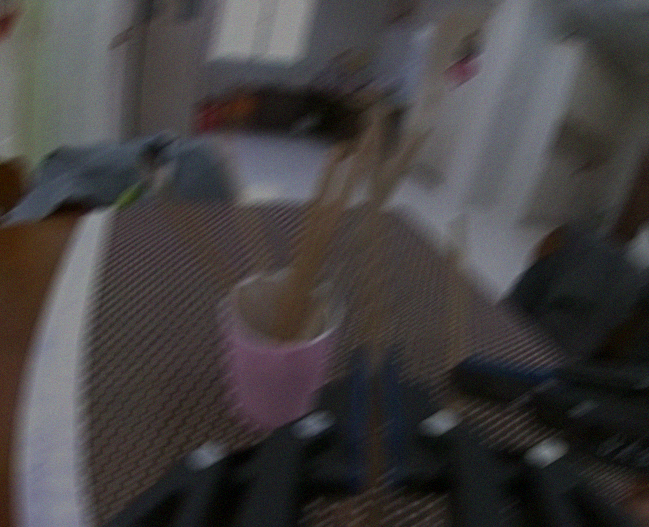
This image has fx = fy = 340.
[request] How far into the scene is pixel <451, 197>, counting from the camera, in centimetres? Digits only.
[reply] 262.7
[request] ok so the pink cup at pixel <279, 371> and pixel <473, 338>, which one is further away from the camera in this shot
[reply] pixel <473, 338>
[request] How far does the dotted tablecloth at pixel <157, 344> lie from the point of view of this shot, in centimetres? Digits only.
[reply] 27.7
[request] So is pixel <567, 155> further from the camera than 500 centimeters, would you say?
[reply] No.
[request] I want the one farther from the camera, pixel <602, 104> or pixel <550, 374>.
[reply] pixel <602, 104>
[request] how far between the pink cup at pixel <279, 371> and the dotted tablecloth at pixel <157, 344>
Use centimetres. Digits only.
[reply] 15.2
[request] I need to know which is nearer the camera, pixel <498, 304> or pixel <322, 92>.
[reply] pixel <498, 304>
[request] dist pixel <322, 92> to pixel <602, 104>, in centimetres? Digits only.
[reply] 279.6
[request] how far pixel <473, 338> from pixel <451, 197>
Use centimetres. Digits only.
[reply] 251.8
